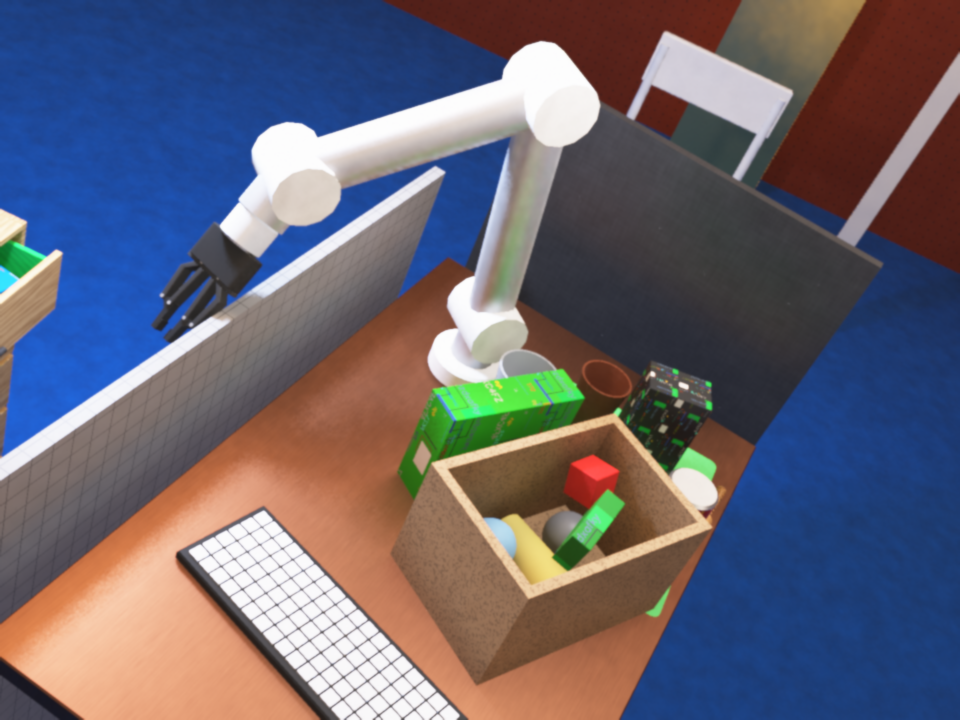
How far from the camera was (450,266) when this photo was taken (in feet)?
6.271

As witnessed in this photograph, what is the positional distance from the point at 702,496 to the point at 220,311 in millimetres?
677

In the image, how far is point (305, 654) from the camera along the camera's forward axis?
4.069ft

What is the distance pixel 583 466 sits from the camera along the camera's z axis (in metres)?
1.429

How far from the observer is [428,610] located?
1.359m

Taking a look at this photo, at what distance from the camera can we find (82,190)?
3.252 m

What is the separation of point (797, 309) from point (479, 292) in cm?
58.8

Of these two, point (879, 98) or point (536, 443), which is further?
point (879, 98)

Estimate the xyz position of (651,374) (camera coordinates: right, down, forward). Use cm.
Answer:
(24.0, 2.0, 158.4)

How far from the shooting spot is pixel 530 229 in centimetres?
150.9

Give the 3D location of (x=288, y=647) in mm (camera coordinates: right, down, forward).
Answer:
(-210, 315, 1240)

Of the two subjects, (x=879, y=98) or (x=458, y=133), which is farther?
(x=879, y=98)

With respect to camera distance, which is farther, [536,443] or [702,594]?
[702,594]

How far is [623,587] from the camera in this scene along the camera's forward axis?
135.5 centimetres

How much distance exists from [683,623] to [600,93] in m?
2.727

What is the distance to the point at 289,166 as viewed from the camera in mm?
1370

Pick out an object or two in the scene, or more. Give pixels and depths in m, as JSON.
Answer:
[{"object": "box", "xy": [667, 412], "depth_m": 1.581}]

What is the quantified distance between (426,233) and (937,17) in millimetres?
2202
